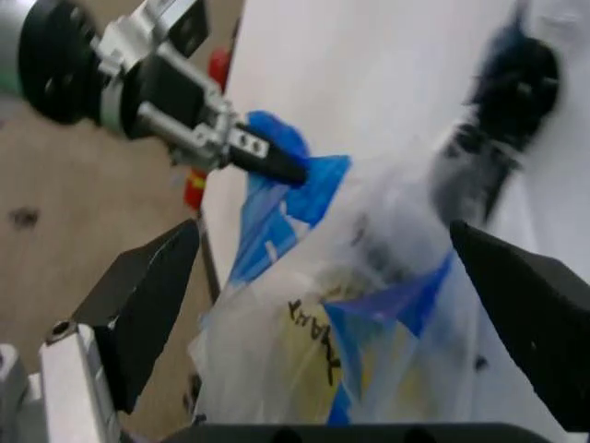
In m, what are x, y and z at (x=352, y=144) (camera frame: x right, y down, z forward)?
(0.082, -0.083, 0.411)

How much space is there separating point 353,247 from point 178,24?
0.222m

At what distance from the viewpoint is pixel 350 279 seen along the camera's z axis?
314 mm

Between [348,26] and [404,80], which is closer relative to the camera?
[404,80]

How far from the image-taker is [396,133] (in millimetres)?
346

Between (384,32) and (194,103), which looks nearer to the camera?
(194,103)

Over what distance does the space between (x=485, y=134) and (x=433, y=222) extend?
0.215ft

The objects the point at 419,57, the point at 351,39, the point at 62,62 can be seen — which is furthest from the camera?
the point at 351,39

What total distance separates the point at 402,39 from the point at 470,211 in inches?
7.70

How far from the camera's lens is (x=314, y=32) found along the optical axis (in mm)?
525

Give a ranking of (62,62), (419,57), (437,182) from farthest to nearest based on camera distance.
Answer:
1. (419,57)
2. (437,182)
3. (62,62)

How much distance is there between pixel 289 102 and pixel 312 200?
1.269 ft

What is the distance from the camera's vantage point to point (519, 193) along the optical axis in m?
0.217

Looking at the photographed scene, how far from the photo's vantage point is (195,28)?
0.231m

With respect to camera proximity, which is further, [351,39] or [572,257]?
[351,39]

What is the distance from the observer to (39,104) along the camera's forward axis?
0.198m

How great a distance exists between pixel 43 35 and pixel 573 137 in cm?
35.8

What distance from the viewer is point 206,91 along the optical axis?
7.97 inches

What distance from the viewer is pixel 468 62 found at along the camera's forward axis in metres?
0.281

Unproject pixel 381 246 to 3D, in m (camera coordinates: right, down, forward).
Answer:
(0.087, 0.016, 0.294)

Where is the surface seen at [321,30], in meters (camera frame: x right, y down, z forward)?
(0.048, -0.248, 0.508)

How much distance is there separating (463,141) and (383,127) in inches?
5.08

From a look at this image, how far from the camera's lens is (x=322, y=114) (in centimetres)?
48.0
